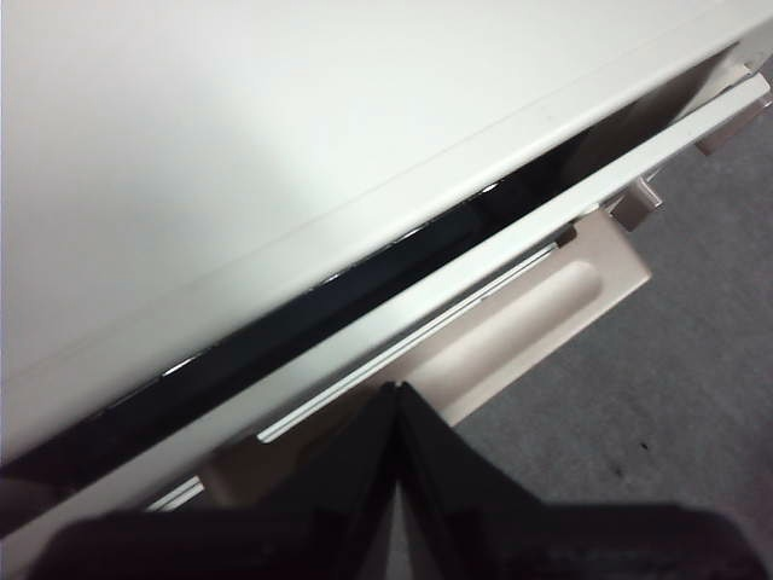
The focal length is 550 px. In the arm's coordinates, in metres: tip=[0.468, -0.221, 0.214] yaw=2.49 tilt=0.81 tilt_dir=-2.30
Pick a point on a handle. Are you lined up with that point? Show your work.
Handle: pixel (544, 308)
Going straight down, the gripper lands at: (400, 422)
Gap right in the picture ≈ 0.037 m
Gap up in the picture ≈ 0.029 m
Picture right, in the arm's axes = (cos(yaw), sin(yaw)) = (cos(2.49), sin(2.49)) = (-0.795, 0.606)
Picture up, in the arm's axes = (-sin(yaw), cos(yaw)) = (-0.606, -0.795)
Move = gap right * picture right + gap up * picture up = 0.037 * (-0.795, 0.606) + 0.029 * (-0.606, -0.795) = (-0.047, -0.001) m
Goal = tip + move = (0.468, -0.221) + (-0.047, -0.001) = (0.421, -0.222) m
Distance to move = sqrt((-0.047)^2 + (-0.001)^2) = 0.047 m
Lined up (within 0.02 m)? 0.047 >= 0.02, so no
